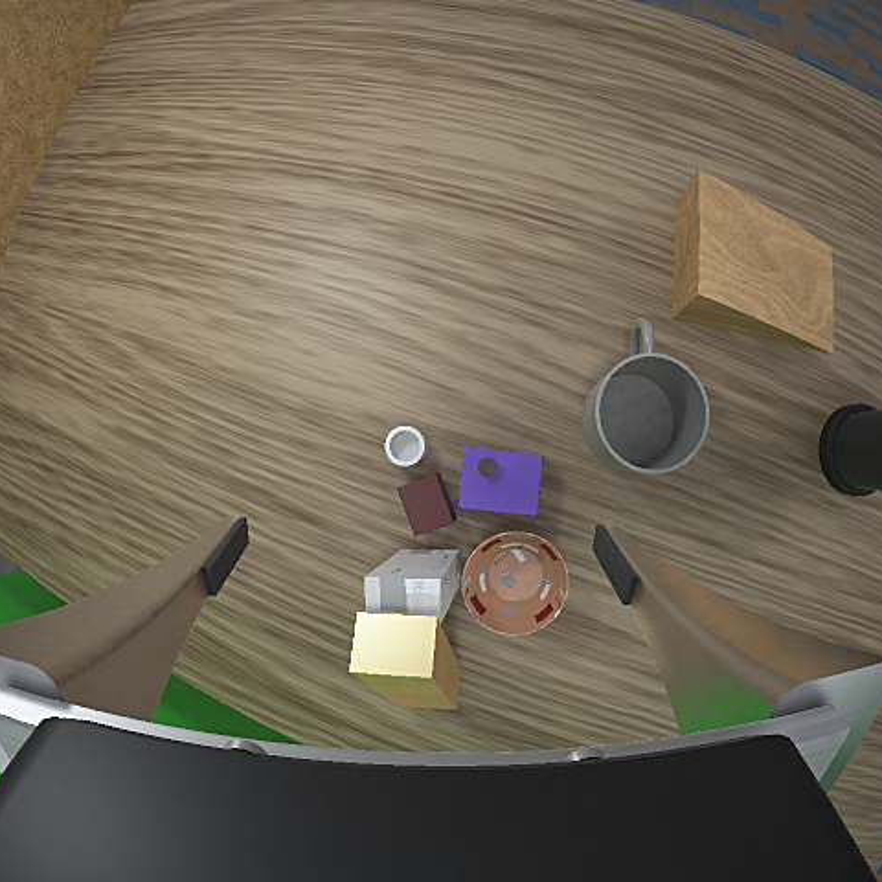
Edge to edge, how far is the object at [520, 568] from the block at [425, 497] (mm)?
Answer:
31 millimetres.
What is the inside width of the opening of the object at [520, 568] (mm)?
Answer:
89 millimetres.
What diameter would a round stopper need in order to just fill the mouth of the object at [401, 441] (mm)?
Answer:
28 millimetres.
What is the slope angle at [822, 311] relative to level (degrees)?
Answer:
25°.
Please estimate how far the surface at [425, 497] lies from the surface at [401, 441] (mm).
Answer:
61 millimetres.
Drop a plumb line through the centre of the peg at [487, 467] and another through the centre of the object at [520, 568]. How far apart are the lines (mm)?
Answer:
102 millimetres.
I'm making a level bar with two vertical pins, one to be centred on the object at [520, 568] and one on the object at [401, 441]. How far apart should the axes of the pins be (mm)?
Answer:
154 millimetres.
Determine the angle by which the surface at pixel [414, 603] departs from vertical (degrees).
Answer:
90°.
